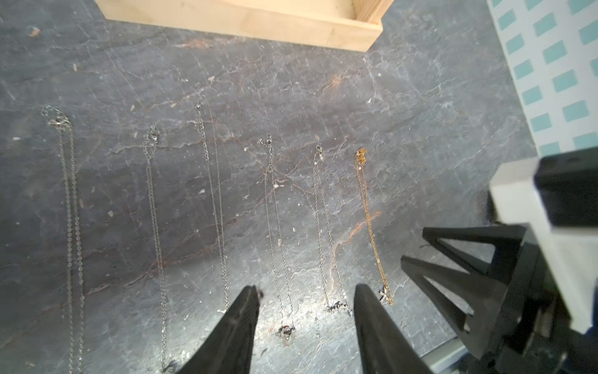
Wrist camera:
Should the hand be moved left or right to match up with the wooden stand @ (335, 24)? right
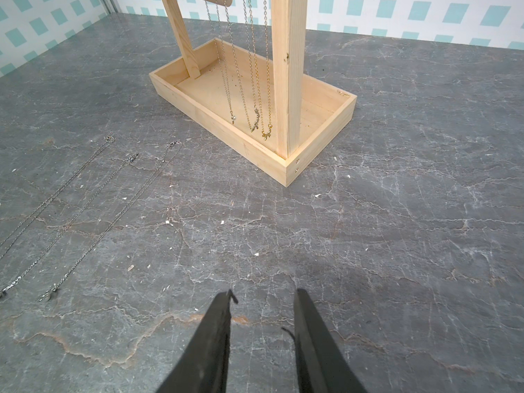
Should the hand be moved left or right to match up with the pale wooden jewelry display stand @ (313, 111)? right
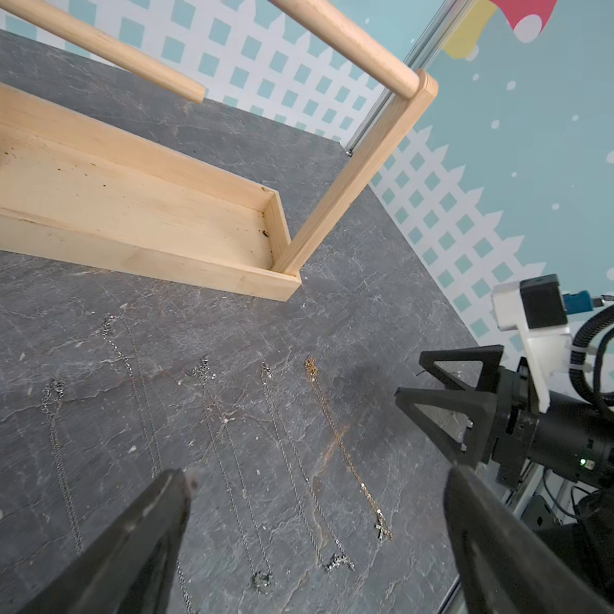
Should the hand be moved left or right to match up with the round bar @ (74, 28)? left
